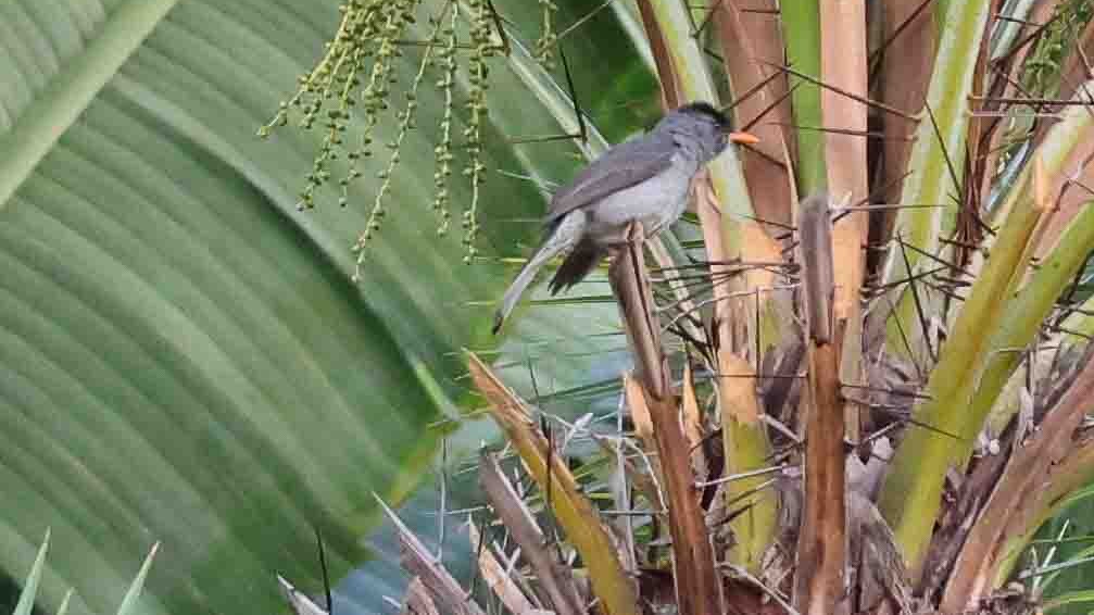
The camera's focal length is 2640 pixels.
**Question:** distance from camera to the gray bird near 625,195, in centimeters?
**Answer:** about 183.7 centimeters

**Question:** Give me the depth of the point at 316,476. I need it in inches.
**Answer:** about 79.8 inches

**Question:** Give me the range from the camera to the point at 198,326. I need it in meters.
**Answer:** about 2.026 meters

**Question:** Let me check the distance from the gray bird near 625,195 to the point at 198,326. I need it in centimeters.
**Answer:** about 39.2 centimeters

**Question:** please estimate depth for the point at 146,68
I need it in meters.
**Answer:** about 2.041 meters

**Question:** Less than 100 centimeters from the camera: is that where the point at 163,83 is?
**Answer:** nope

